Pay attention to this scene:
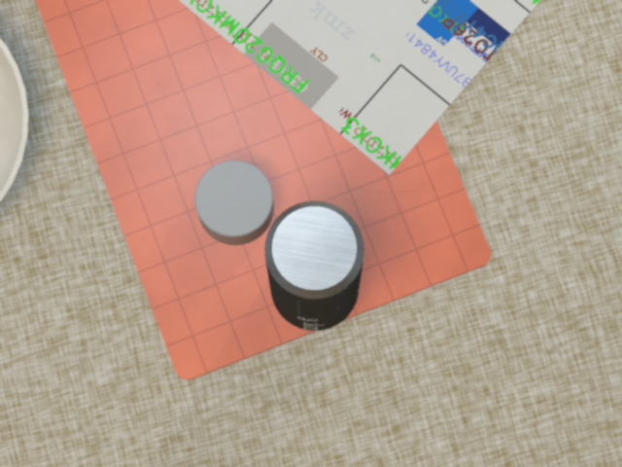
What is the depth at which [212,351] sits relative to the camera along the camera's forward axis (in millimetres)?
1105

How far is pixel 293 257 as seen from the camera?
3.212 feet

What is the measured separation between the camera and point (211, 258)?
3.659 ft

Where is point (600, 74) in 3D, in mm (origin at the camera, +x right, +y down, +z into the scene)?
(178, -98, 1139)

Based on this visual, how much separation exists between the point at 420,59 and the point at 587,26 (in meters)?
0.106

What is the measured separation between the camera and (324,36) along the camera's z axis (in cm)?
114.1

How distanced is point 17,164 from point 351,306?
212 millimetres

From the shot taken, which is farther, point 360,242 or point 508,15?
point 508,15

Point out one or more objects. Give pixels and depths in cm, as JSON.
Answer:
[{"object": "can", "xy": [314, 265], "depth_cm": 97.8}]

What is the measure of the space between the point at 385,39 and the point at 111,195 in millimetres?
194

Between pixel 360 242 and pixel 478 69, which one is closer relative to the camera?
pixel 360 242

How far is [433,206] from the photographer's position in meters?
1.121

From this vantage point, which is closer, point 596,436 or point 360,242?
point 360,242

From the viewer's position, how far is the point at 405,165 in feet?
3.693

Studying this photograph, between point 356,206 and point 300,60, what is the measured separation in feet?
0.320

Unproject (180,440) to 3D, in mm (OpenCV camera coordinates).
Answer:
(-78, 123, 1098)

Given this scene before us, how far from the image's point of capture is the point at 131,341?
3.639 ft

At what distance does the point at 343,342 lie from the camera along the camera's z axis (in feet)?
3.636
